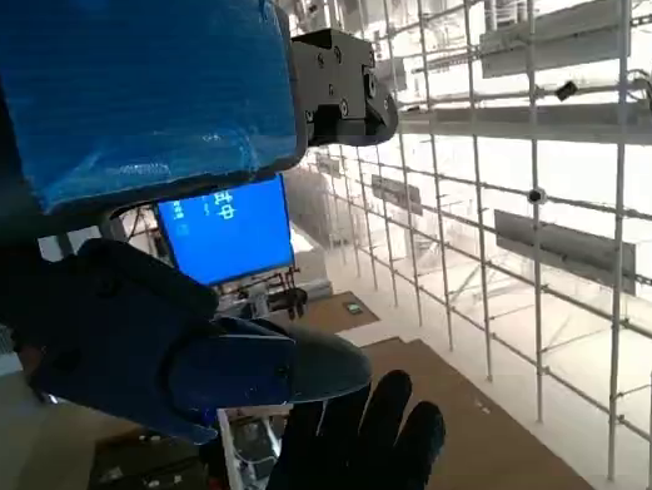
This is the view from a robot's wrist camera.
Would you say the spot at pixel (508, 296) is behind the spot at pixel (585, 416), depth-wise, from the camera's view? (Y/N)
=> Y
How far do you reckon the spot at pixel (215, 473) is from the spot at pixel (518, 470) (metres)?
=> 1.72
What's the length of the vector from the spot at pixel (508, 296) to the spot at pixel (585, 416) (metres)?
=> 1.00
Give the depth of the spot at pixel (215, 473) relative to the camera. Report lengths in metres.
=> 2.78
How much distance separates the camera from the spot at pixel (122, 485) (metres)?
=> 2.66
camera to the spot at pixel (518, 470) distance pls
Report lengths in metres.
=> 2.74
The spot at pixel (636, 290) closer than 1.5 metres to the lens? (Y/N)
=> N
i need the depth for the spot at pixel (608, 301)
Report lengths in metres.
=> 2.97
